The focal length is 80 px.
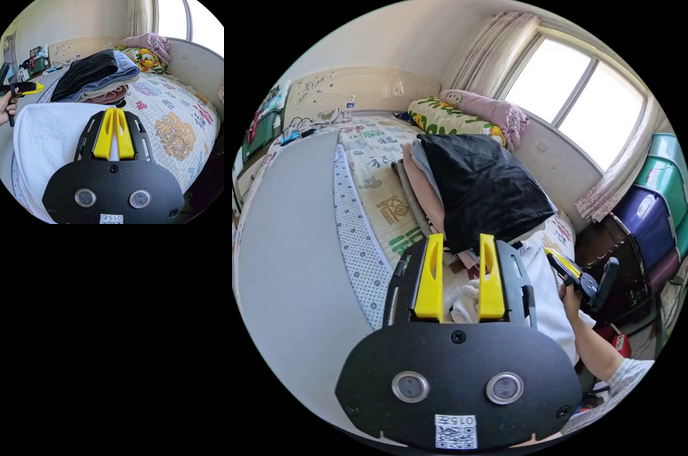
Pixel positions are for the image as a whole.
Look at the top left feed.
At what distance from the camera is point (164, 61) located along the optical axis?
3.287 feet

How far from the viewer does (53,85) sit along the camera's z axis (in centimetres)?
68.3

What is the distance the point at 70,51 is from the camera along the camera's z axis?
1.691 metres

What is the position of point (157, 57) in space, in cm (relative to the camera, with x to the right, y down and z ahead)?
(77.7, -94.4, 95.3)

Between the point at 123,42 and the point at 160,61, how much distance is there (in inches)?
35.66

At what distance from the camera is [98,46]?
190.4 centimetres

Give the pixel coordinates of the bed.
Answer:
(173,119)

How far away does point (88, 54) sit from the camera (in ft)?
6.405

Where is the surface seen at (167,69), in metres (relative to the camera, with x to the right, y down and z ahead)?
(1.079, -0.836, 1.111)

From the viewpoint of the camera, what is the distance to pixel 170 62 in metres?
0.992

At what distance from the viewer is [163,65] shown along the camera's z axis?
105.7cm

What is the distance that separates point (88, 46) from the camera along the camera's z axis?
180.3 cm
